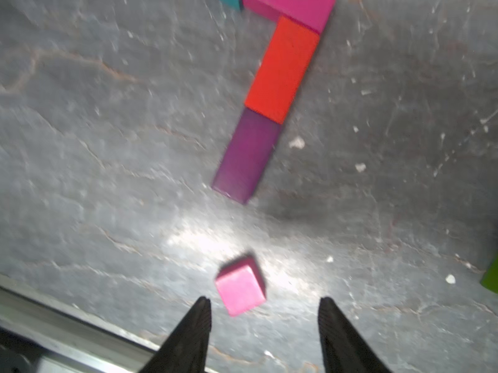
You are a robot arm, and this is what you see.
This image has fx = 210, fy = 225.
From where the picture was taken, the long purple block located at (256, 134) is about 14.9 centimetres away.
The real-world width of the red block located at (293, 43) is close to 3.0 centimetres.
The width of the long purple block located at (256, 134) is 3.0 centimetres.
